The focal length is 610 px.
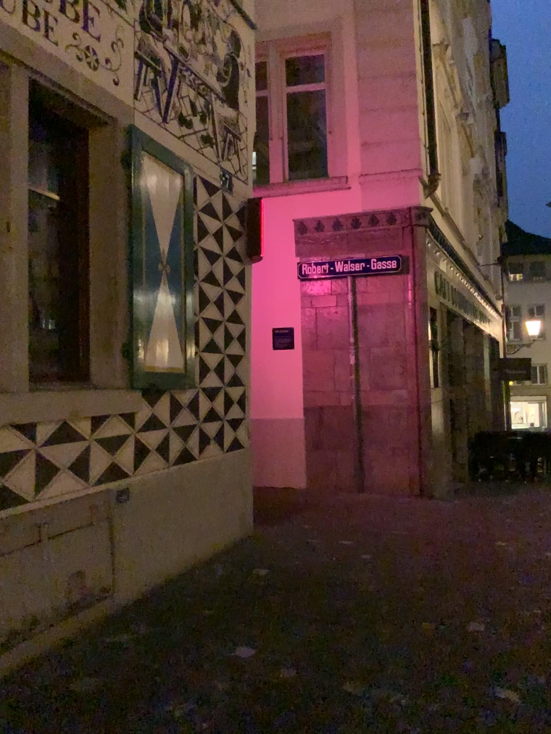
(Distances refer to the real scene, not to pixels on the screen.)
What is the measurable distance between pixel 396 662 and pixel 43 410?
6.77 feet

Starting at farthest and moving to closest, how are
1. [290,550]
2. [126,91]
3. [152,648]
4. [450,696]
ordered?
[290,550] → [126,91] → [152,648] → [450,696]

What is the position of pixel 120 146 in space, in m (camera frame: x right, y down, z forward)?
(-0.93, -1.29, 3.69)

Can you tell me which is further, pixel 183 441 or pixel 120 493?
pixel 183 441

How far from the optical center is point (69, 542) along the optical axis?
10.4 ft

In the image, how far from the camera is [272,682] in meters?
2.63

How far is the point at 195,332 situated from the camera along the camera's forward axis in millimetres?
4379

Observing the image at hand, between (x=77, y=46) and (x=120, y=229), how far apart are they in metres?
1.00

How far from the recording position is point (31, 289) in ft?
10.0

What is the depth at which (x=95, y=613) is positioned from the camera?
3289 mm

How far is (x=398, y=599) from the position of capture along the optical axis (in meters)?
3.59

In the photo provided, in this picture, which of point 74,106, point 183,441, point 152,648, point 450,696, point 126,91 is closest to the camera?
point 450,696

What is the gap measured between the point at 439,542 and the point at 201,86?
3.99 metres

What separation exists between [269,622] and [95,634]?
910 mm

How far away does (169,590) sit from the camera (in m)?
3.75

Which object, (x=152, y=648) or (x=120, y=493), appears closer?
(x=152, y=648)

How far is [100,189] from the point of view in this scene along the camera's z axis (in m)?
3.66

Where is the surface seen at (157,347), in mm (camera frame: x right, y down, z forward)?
(-749, -78, 3910)

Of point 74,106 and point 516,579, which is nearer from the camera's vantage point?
point 74,106

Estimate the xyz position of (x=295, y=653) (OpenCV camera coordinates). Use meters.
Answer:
(0.10, 1.41, 2.90)

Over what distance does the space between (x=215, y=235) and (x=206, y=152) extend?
2.05ft

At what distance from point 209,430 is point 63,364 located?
1.27 meters

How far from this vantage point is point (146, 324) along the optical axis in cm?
383
